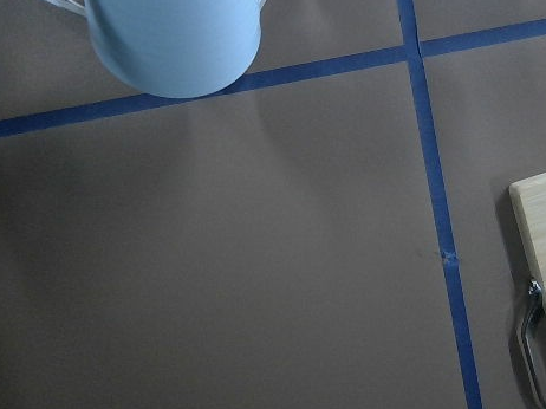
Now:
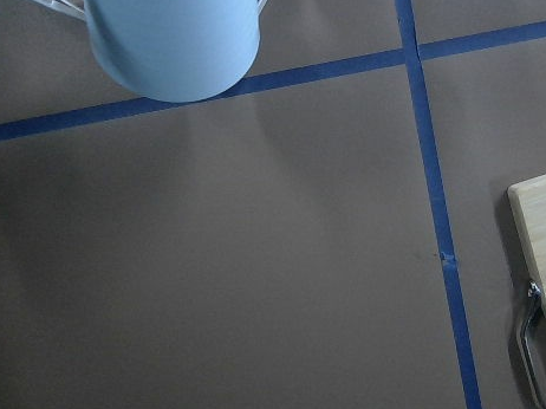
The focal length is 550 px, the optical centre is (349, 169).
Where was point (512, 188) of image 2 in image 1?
[513, 186]
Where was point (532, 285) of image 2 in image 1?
[533, 283]
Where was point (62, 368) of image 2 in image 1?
[61, 365]
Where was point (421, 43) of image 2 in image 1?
[422, 40]
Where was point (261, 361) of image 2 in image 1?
[261, 358]
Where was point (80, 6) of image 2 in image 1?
[81, 2]
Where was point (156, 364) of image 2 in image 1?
[156, 362]
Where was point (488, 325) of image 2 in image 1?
[489, 323]
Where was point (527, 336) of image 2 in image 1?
[528, 334]
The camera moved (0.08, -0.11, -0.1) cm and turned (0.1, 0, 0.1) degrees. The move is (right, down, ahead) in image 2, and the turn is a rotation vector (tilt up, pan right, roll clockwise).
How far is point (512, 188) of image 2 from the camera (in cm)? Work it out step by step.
Match in image 1: (513, 186)
Lens distortion: small
With the camera's turn undone = (513, 186) rotated by (-0.1, 0, -0.1) degrees = (513, 187)
Shift in x = 513 - 512 = 1 px, too small to triangulate
Estimated depth ≈ 34.4 cm
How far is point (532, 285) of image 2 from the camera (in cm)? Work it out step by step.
Match in image 1: (533, 283)
Lens distortion: small
With the camera's turn undone = (533, 283) rotated by (-0.1, 0, -0.1) degrees = (533, 284)
Shift in x = 533 - 532 = 1 px, too small to triangulate
Estimated depth ≈ 34.9 cm
